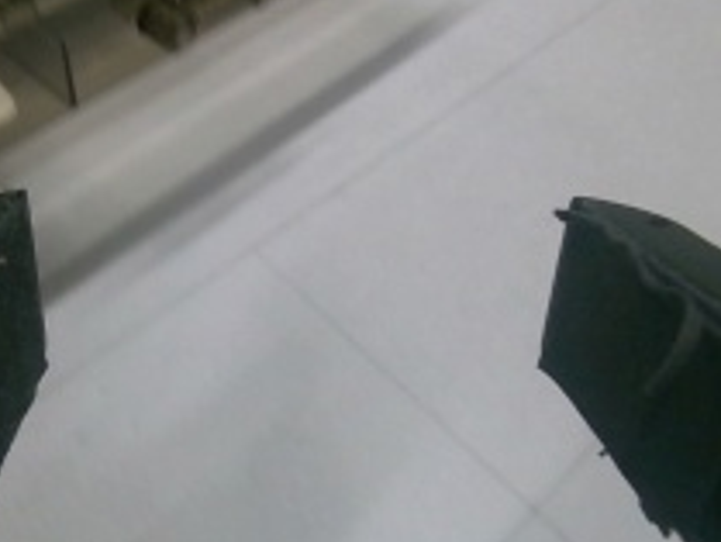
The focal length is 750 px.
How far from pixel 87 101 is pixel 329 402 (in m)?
0.087

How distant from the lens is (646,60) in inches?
10.54

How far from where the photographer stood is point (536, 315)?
0.649 ft

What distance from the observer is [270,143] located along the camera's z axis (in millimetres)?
218

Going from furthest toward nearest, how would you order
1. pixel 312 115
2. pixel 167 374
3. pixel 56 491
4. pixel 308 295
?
pixel 312 115 > pixel 308 295 > pixel 167 374 > pixel 56 491

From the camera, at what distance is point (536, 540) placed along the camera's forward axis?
16.4cm

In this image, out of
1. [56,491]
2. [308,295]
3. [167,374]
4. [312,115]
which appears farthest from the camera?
[312,115]

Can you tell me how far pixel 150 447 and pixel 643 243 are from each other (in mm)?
108

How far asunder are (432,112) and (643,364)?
15.3cm

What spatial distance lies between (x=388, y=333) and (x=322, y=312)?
17 mm

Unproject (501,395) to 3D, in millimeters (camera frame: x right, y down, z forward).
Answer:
(32, 29, 182)

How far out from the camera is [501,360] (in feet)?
0.616

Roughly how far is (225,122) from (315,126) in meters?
0.026

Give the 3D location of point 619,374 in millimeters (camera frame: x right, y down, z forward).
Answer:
(32, 13, 99)

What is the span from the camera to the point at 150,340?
173 millimetres

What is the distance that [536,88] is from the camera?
249 mm

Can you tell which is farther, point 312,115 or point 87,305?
point 312,115

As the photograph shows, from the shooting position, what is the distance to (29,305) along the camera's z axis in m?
0.098

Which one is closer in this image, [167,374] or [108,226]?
[167,374]

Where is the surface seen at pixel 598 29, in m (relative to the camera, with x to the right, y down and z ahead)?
(0.079, -0.081, 0.273)

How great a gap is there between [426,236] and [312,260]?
0.032 metres

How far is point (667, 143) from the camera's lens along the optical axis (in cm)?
24.5
